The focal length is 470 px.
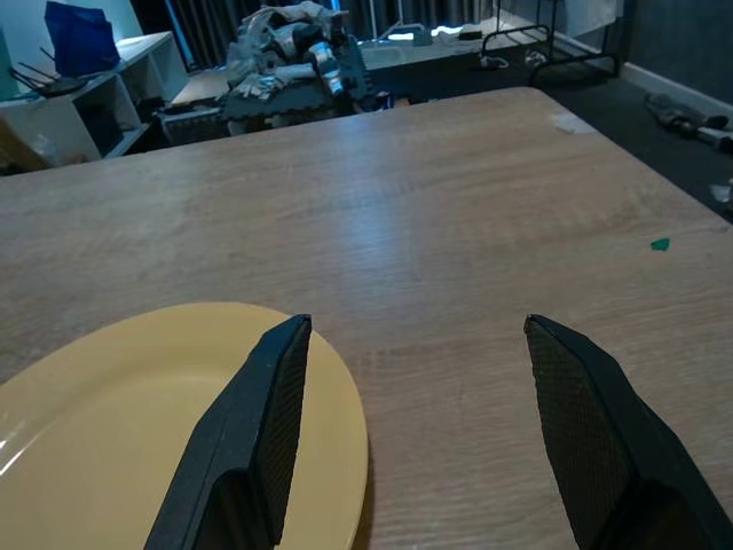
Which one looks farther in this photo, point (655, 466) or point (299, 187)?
point (299, 187)

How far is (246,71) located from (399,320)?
70.04 inches

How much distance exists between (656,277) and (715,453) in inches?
4.06

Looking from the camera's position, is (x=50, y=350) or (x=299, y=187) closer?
(x=50, y=350)

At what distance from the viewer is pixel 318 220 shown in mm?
358

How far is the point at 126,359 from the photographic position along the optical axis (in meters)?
0.251

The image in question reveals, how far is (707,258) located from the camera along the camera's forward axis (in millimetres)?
257

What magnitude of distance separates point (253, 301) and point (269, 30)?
6.251ft

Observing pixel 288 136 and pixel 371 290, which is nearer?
pixel 371 290

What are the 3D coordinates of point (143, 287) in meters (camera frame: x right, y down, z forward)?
(-0.156, 0.012, 0.324)

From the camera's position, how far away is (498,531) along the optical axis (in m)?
0.162

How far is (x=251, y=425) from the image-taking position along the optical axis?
0.071 m

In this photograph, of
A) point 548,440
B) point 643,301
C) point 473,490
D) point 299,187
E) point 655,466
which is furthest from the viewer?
point 299,187

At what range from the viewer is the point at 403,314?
257mm

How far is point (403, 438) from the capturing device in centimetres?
19.6

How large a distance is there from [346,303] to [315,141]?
26.8 centimetres

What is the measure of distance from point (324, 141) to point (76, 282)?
0.263 m

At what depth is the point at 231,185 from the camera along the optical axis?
43.7 centimetres

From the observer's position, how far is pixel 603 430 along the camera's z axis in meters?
0.073

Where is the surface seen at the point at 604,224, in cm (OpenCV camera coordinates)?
(15.0, -2.9, 29.8)

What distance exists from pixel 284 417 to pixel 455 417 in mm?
133

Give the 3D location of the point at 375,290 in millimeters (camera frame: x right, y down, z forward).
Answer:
(4, 13, 279)

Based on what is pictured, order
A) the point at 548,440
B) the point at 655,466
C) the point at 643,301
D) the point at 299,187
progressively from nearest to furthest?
1. the point at 655,466
2. the point at 548,440
3. the point at 643,301
4. the point at 299,187
